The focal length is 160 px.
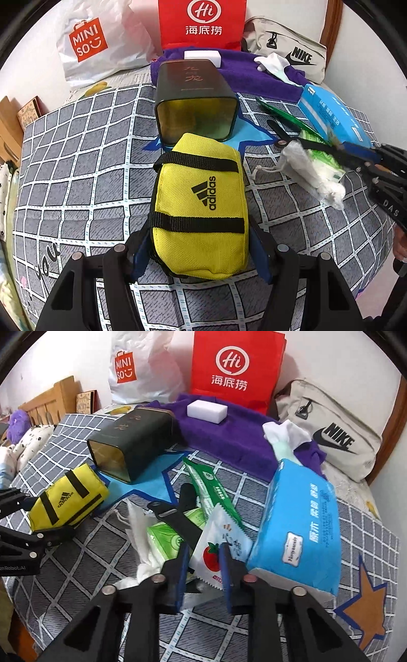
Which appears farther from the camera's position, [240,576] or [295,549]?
[295,549]

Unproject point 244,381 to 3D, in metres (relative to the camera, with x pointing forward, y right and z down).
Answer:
(0.330, 0.103, -0.294)

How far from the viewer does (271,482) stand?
0.711 ft

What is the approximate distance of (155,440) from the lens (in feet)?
0.727

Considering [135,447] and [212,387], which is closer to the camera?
[135,447]

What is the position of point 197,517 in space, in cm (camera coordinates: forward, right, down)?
(15.4, -0.5, 1.9)

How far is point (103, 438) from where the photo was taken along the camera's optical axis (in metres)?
0.172

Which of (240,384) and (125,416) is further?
(240,384)

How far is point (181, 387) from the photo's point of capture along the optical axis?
403 mm

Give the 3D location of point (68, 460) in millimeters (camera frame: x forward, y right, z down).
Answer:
(230, -260, -75)

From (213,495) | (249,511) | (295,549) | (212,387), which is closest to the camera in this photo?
(295,549)

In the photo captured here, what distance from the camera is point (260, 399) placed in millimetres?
348

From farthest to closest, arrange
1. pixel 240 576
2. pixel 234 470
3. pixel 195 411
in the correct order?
pixel 195 411
pixel 234 470
pixel 240 576

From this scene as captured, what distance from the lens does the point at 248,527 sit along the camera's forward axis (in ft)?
0.607

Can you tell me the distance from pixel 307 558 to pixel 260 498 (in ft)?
0.403

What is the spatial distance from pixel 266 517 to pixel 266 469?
10.2 centimetres

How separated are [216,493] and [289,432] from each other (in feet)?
0.725

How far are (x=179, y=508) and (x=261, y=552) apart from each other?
11.0 centimetres

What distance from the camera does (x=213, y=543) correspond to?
117 mm

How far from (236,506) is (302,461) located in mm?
197

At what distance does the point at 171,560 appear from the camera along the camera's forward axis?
0.301 ft

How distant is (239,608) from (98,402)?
95.2 cm

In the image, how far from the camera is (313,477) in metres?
0.170
